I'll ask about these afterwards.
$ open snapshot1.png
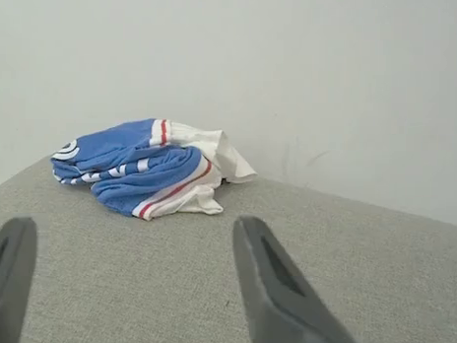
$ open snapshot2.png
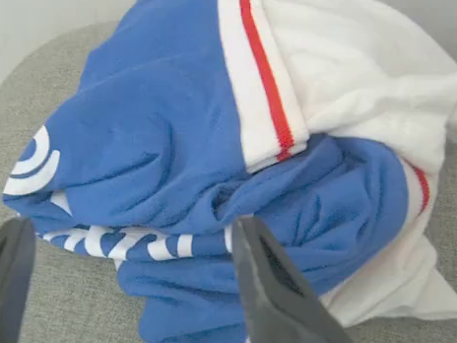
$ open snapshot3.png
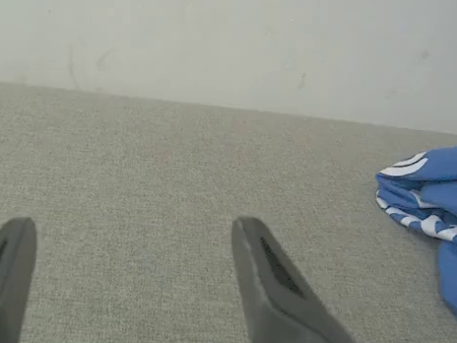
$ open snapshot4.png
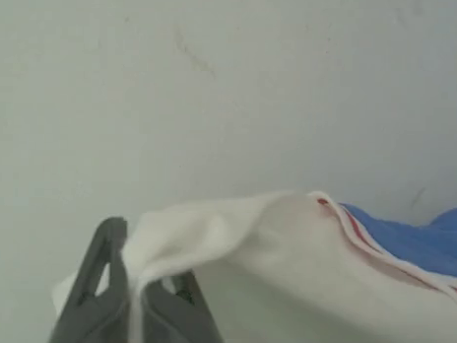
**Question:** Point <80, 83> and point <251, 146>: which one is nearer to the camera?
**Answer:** Point <80, 83>.

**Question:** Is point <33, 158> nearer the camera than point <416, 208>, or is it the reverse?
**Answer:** Point <33, 158>.

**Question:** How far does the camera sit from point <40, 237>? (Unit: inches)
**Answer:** Approx. 9.4 inches.

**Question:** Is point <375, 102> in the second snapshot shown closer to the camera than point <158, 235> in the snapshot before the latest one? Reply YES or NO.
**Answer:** YES.

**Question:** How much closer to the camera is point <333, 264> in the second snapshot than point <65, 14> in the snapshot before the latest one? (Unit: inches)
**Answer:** 13.8 inches.

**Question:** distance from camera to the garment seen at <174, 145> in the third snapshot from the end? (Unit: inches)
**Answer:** Approx. 7.2 inches.

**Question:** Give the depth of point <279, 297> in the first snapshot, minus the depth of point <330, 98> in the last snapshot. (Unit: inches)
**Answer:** -6.1 inches.

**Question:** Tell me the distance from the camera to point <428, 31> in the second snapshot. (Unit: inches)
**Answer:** Approx. 14.7 inches.

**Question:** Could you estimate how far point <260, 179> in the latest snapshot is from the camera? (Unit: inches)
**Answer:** Approx. 10.0 inches.

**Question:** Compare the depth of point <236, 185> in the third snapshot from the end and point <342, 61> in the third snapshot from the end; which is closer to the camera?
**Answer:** Point <236, 185> in the third snapshot from the end.

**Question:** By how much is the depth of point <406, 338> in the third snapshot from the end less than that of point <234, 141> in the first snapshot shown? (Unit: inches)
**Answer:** 19.0 inches.

